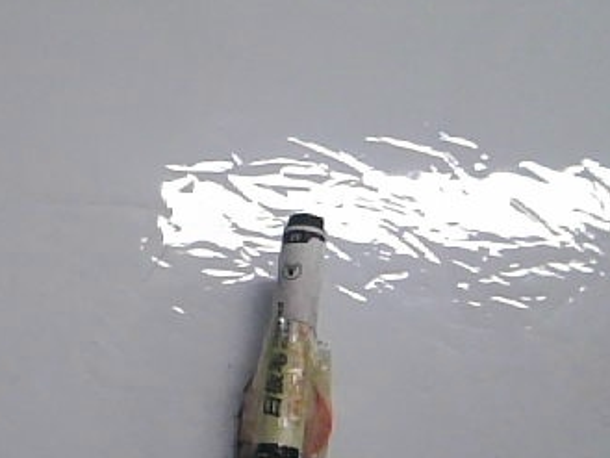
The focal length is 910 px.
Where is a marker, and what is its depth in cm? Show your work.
Location: (286, 407)
Endpoints: (249, 392), (327, 392)
Size in pixels = 327 - 249 = 78 px
Physical size ≈ 2.6 cm
Distance from the camera = focal length · physical size / size in pixels = 910 · 2.6 / 78 = 30.3 cm
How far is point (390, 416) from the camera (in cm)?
31.4
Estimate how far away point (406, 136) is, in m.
0.36
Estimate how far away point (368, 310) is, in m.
0.33
